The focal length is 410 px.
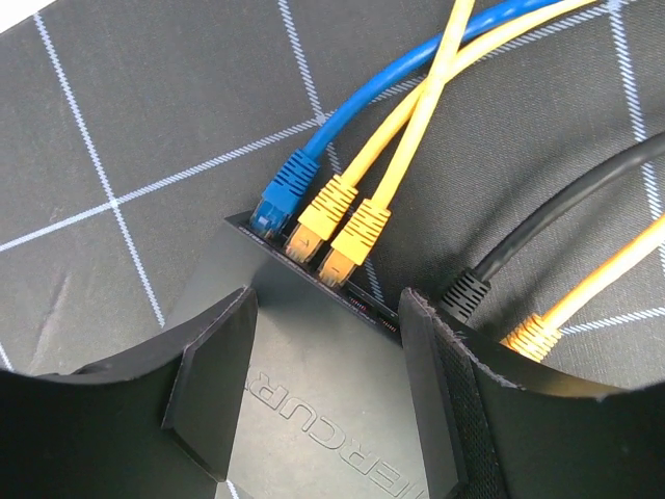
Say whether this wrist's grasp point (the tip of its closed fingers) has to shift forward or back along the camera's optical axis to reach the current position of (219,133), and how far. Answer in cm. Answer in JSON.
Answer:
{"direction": "forward", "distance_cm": 1.8}

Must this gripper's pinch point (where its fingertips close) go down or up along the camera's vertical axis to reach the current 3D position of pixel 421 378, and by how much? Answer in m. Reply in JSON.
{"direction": "down", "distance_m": 0.019}

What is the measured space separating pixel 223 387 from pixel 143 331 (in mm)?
109

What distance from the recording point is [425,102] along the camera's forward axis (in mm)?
136

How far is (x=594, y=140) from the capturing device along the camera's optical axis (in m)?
0.14

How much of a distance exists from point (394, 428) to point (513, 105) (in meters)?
0.13

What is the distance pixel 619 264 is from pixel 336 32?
126 mm

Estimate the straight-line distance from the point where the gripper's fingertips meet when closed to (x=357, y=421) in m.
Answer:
0.05

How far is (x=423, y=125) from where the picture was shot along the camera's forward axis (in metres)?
0.14

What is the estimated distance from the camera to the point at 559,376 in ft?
0.24

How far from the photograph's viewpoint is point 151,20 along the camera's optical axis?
163mm

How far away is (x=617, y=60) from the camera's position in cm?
13.5

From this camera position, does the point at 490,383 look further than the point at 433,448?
No

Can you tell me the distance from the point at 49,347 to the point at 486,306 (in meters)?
0.22

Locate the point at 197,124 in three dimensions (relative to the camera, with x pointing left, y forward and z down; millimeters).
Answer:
(57, 169, -52)

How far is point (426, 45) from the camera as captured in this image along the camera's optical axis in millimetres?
138

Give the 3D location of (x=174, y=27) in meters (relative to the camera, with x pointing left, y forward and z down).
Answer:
(0.064, 0.162, -0.089)

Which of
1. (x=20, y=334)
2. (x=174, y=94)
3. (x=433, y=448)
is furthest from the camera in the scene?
(x=20, y=334)

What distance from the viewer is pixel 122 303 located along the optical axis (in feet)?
0.64

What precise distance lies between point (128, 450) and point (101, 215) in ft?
0.51

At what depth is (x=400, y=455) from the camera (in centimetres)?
15.4

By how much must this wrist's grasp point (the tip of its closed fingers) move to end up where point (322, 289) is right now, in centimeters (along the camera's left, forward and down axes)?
(0.1, -0.3, -0.3)

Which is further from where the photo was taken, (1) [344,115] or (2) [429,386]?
(1) [344,115]

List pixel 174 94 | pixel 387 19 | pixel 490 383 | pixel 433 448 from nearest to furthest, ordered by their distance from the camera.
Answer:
pixel 490 383 < pixel 433 448 < pixel 387 19 < pixel 174 94

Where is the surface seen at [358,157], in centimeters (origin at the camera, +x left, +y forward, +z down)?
(-0.9, 14.7, -3.3)

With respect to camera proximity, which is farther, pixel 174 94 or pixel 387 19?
pixel 174 94

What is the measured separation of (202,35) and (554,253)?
161mm
